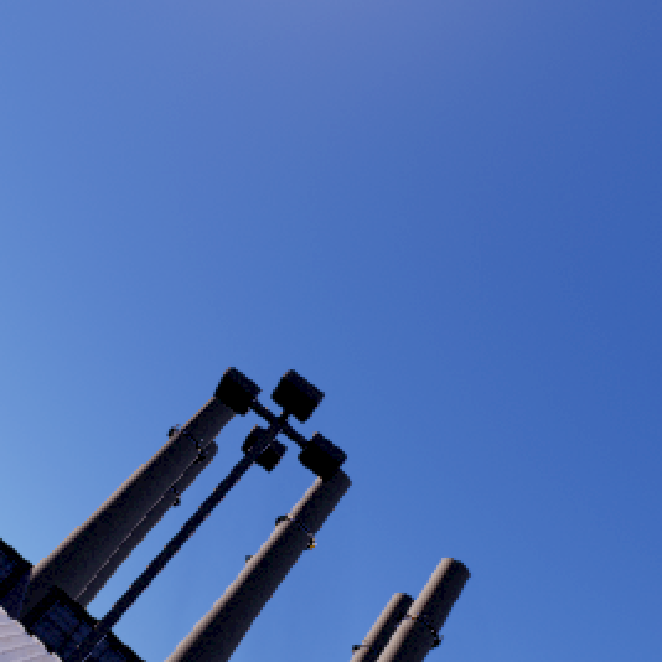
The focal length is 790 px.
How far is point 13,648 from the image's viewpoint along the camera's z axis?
2004 cm

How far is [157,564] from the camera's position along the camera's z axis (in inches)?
426

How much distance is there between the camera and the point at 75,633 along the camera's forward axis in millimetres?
26664

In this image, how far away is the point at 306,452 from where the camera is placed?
13080 mm

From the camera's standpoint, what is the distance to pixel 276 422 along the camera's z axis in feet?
42.9
